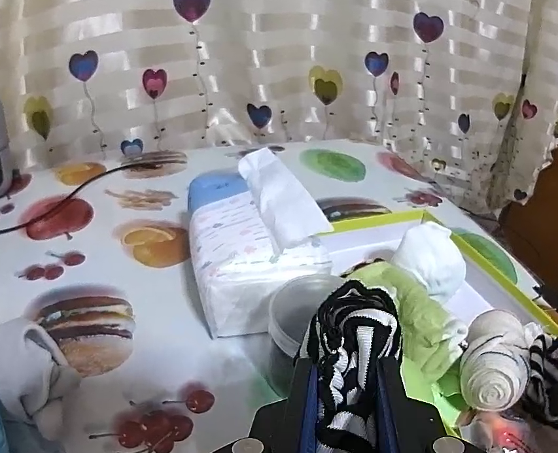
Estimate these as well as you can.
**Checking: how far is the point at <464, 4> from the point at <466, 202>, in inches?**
20.2 in

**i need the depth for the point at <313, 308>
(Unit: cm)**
23.8 cm

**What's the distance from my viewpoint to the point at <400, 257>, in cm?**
32.1 cm

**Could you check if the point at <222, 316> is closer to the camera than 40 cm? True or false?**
true

